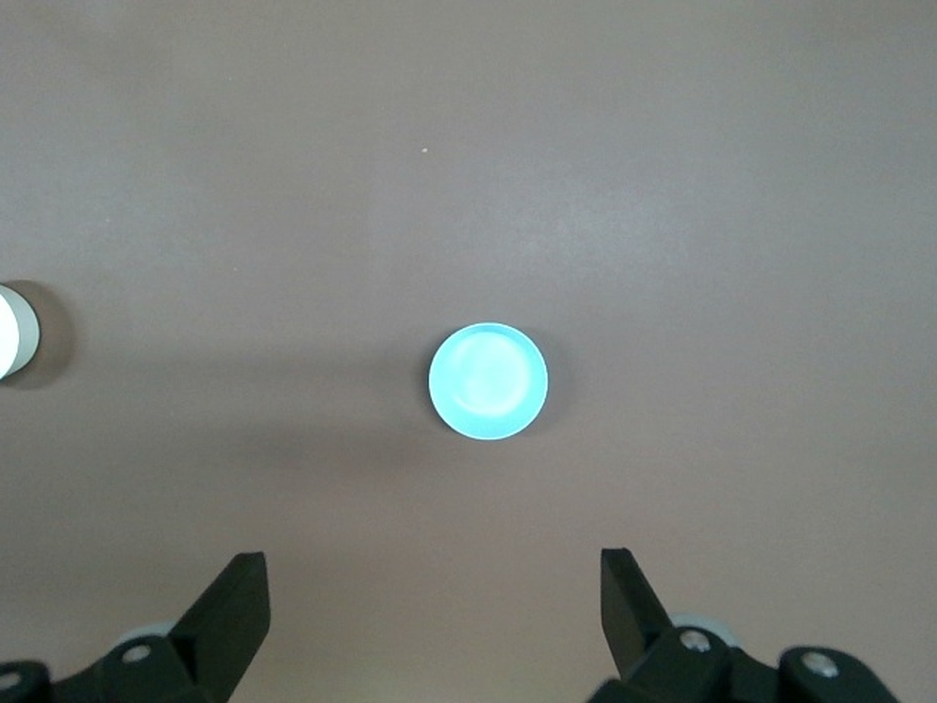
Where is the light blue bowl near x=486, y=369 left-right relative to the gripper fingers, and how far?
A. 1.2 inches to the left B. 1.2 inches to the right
B.
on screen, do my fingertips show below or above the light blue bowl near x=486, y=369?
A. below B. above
A.
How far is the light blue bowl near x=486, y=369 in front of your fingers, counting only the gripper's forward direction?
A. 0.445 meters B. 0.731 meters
A.
